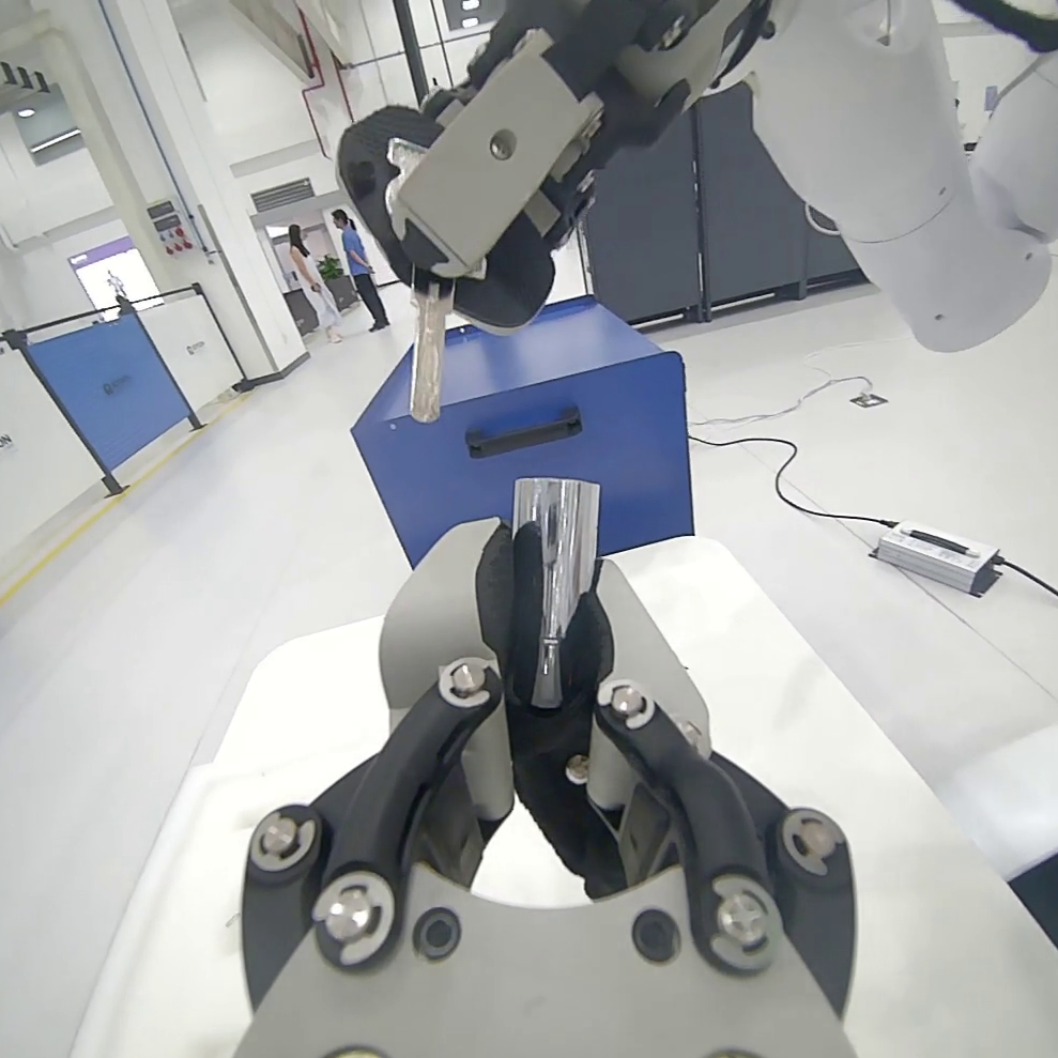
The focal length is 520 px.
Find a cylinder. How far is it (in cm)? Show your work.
Pixel: (552, 511)
Edges: (548, 707), (557, 479)
Span in the image = √((557 − 548)² + (707 − 479)²) = 228 px
Physical span ≈ 5.3 cm
Depth = focal length × physical span ÷ span in the image = 520 × 5.3 ÷ 228 = 12.1 cm
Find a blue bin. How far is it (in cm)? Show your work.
Pixel: (576, 394)
Edges: (356, 440), (686, 420)
Span in the image = √((686 − 356)² + (440 − 420)²) = 331 px
Physical span ≈ 40.6 cm
Depth = focal length × physical span ÷ span in the image = 520 × 40.6 ÷ 331 = 63.8 cm
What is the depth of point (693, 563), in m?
0.617
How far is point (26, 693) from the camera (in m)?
1.773
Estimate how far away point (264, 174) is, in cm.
542.5
